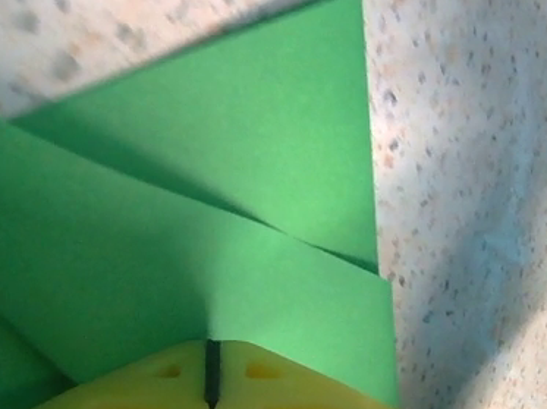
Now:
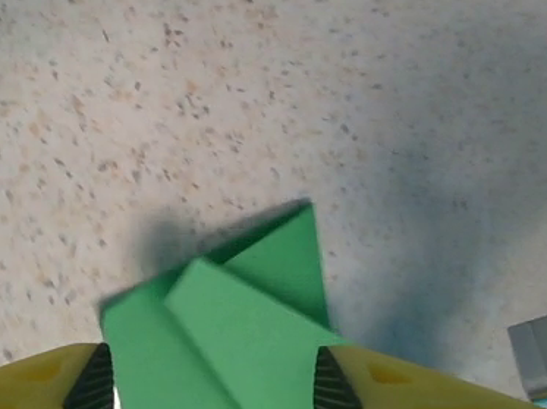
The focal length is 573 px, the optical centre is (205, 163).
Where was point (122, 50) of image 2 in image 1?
out of view
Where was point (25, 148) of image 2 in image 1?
out of view
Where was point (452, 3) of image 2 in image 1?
out of view
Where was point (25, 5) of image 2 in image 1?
out of view
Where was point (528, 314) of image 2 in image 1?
out of view
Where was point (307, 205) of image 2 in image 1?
out of view
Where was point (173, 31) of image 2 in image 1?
out of view
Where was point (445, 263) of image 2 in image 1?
out of view
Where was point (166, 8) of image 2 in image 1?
out of view
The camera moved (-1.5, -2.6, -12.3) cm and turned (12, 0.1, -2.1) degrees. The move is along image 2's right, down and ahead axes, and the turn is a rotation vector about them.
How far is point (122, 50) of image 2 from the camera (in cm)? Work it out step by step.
In image 1: out of view, so can't triangulate
Depth ≈ 16.8 cm
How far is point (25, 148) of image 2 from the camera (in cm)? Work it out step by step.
In image 1: out of view, so can't triangulate
Depth ≈ 15.2 cm
